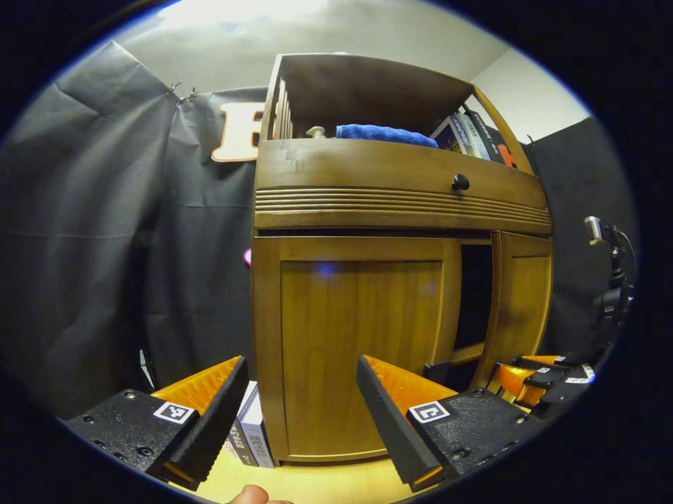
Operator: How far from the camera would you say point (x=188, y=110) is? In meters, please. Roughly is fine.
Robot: 0.59 meters.
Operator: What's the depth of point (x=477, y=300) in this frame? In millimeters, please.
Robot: 296 millimeters.
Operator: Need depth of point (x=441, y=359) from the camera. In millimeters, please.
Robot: 272 millimeters.
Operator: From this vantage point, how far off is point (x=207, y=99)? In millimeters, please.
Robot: 619 millimeters.
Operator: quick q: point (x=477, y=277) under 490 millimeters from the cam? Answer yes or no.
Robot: Yes.
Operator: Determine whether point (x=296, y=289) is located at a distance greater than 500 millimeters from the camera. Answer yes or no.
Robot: No.
